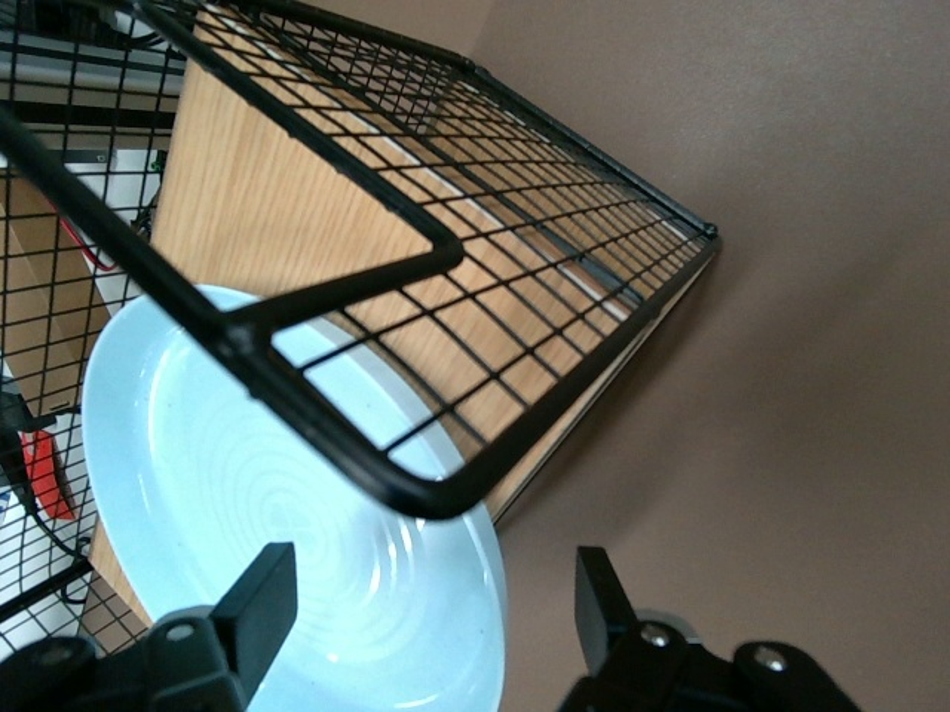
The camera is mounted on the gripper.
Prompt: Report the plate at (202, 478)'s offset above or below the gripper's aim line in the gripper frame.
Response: 0.6 centimetres up

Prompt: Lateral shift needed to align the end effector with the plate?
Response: 9.7 centimetres to the left

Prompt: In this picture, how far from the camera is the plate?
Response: about 22.3 centimetres

